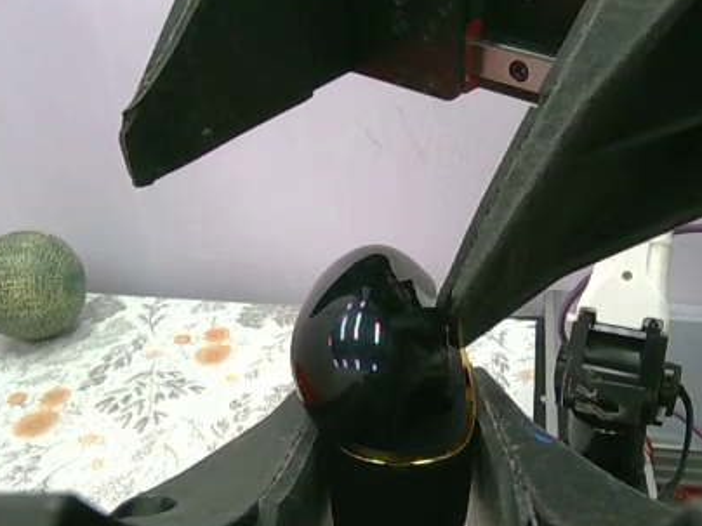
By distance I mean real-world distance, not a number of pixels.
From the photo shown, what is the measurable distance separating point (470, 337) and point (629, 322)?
39.5cm

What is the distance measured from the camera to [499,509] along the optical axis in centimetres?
7.6

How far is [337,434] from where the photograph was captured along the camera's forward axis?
10.4 centimetres

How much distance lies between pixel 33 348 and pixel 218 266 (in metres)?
0.23

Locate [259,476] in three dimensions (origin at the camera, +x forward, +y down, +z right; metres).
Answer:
(0.085, 0.027, -0.011)

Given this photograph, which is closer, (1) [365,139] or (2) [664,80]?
(2) [664,80]

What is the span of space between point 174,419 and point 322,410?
595 millimetres

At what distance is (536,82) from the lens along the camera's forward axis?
17.7cm

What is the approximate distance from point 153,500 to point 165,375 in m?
0.68

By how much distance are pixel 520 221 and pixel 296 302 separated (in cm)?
79.0

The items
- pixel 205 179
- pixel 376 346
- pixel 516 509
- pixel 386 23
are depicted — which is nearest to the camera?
pixel 516 509

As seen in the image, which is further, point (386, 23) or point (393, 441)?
point (386, 23)

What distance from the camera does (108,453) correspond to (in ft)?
2.04

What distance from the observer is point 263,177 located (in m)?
0.82

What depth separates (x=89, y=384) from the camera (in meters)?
0.72

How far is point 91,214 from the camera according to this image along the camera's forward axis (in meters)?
0.91

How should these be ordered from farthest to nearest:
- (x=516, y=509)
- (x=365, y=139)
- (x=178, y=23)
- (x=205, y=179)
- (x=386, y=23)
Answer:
1. (x=205, y=179)
2. (x=365, y=139)
3. (x=386, y=23)
4. (x=178, y=23)
5. (x=516, y=509)

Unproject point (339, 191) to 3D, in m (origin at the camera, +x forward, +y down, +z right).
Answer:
(0.807, -0.082, -0.012)

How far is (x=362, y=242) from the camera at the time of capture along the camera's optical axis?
82.8 centimetres

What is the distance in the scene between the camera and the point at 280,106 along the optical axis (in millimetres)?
189

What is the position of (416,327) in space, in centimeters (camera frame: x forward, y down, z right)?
(10.6, 1.0, 1.0)

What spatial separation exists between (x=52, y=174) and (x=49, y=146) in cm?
3.7

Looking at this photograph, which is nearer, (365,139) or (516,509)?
(516,509)
